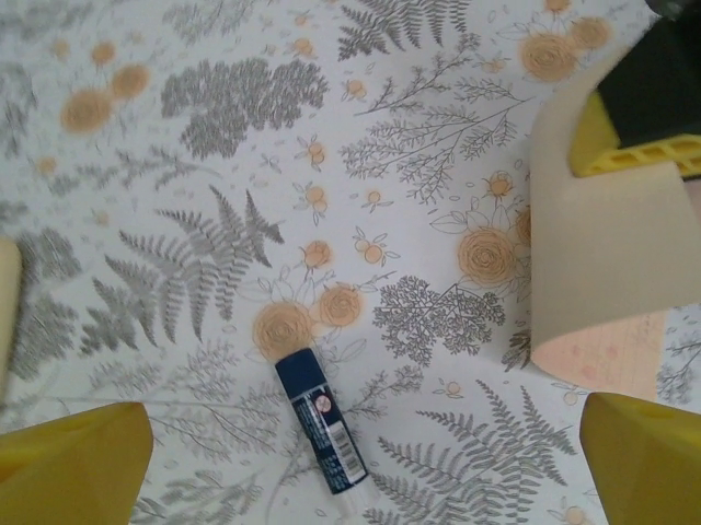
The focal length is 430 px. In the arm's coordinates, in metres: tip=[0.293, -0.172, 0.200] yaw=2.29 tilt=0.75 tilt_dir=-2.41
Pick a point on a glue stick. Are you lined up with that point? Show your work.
Glue stick: at (305, 383)
Where the gripper would land, going straight down: (365, 404)
Offset right in the picture: about -0.036 m
Offset up in the picture: about 0.013 m
Picture right, in the arm's axes = (cos(yaw), sin(yaw)) = (cos(2.29), sin(2.29)) = (-0.659, 0.752)
Picture up, in the arm's axes = (-sin(yaw), cos(yaw)) = (-0.752, -0.659)
Move = offset right * picture right + offset up * picture up = -0.036 * (-0.659, 0.752) + 0.013 * (-0.752, -0.659) = (0.014, -0.036) m
Target = tip + move = (0.293, -0.172) + (0.014, -0.036) = (0.307, -0.208) m
Length of the move = sqrt(0.014^2 + (-0.036)^2) = 0.039 m
Lined up (within 0.02 m)? 0.039 >= 0.02, so no
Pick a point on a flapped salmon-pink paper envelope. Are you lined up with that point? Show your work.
Flapped salmon-pink paper envelope: at (617, 235)
Where the gripper would land, going straight down: (365, 404)
Offset right in the picture: about 0.117 m
Offset up in the picture: about 0.074 m
Picture right, in the arm's axes = (cos(yaw), sin(yaw)) = (cos(2.29), sin(2.29)) = (-0.659, 0.752)
Picture up, in the arm's axes = (-sin(yaw), cos(yaw)) = (-0.752, -0.659)
Move = offset right * picture right + offset up * picture up = 0.117 * (-0.659, 0.752) + 0.074 * (-0.752, -0.659) = (-0.133, 0.039) m
Target = tip + move = (0.293, -0.172) + (-0.133, 0.039) = (0.160, -0.133) m
Length of the move = sqrt((-0.133)^2 + 0.039^2) = 0.139 m
Lined up (within 0.02 m)? 0.139 >= 0.02, so no
